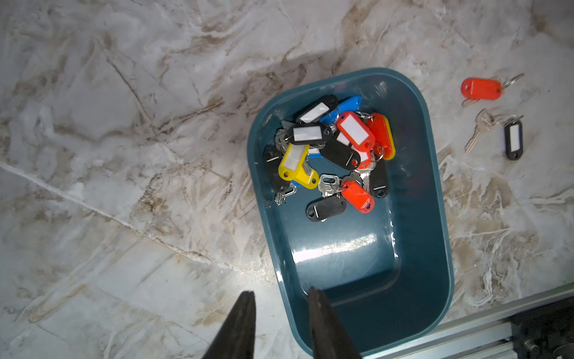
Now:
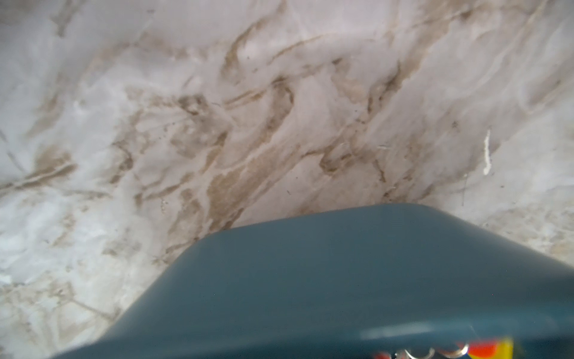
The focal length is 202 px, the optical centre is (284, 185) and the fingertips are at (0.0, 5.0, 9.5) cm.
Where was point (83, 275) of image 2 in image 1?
[218, 155]
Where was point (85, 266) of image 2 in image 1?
[219, 150]
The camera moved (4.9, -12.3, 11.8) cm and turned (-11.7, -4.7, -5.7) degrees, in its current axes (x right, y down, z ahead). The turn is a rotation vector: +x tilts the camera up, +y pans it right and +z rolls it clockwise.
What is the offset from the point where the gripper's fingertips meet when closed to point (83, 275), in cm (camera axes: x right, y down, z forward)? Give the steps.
Same point in image 1: (218, 155)
Lens distortion: small
Without the rotation = (218, 155) rotated by (11.7, 4.7, 5.7) degrees = (238, 106)
Disparity in y = 106 - 275 = -169 px
Pixels from centre = 106 - 185 = -79 px
Depth = (focal length * move down - pixels from centre * move ahead) / disparity = (202 * (-12.3) - (-79) * 11.8) / (-169) = (-2484.6 - (-932.2)) / (-169) = -1552.4 / (-169) = 9.2 cm
Right of the camera ≈ -9.1 cm
Down from the camera ≈ 3.8 cm
Offset = (right, down, depth) - fingertips = (-9.1, 3.8, 9.2) - (0.0, 5.0, 9.5) = (-9.1, -1.2, -0.3) cm
Would the fingertips close on that exact spot? no
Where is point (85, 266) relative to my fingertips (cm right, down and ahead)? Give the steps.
Same point in image 1: (219, 150)
Lens distortion: small
Without the rotation = (219, 150) rotated by (11.7, 4.7, 5.7) degrees = (240, 101)
Disparity in y = 101 - 266 = -165 px
Pixels from centre = 101 - 185 = -84 px
Depth = (focal length * move down - pixels from centre * move ahead) / disparity = (202 * (-12.3) - (-84) * 11.8) / (-165) = (-2484.6 - (-991.2)) / (-165) = -1493.4 / (-165) = 9.1 cm
Right of the camera ≈ -9.0 cm
Down from the camera ≈ 3.4 cm
Offset = (right, down, depth) - fingertips = (-9.0, 3.4, 9.1) - (0.0, 5.0, 9.5) = (-9.0, -1.6, -0.4) cm
Would the fingertips close on that exact spot? no
